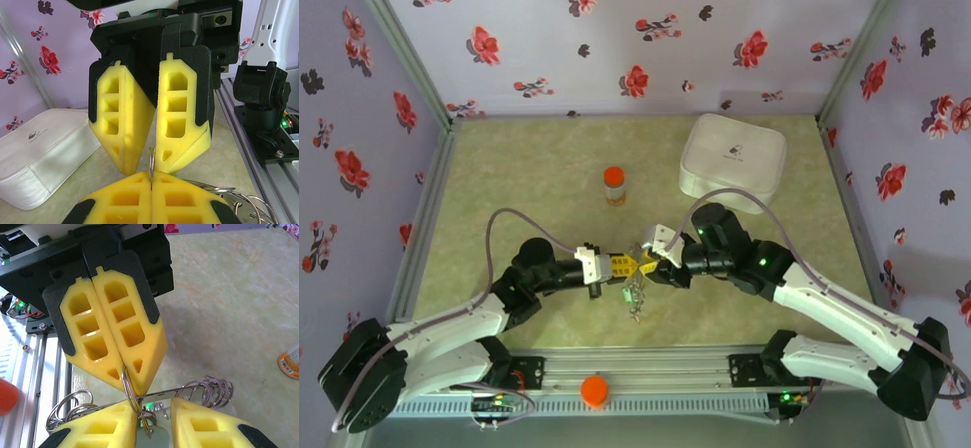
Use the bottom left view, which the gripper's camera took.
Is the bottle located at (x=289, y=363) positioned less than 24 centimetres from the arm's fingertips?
no
